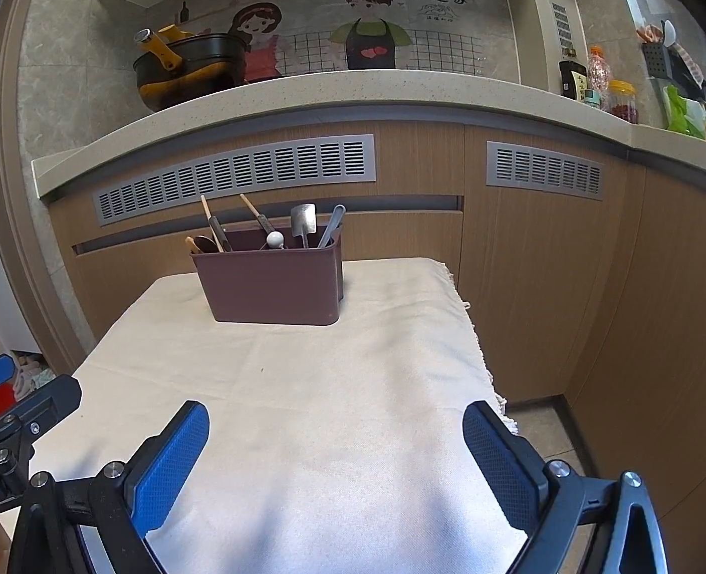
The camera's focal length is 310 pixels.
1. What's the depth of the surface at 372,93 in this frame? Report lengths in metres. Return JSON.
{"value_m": 0.402}
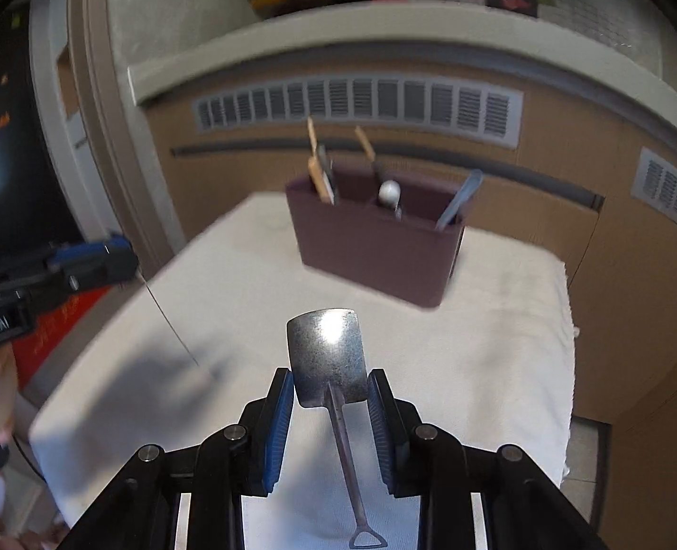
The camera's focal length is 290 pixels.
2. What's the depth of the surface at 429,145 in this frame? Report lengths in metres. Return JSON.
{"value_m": 0.374}
